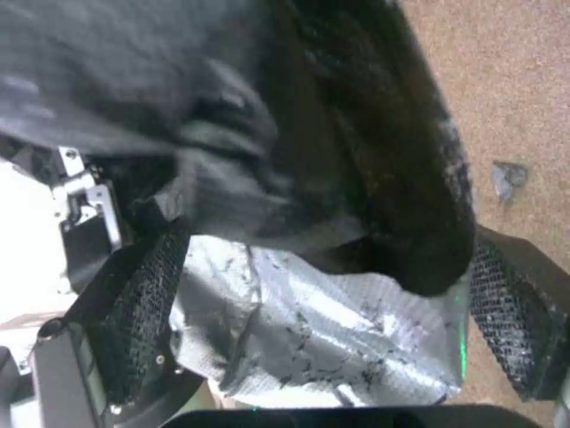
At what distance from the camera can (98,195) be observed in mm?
167

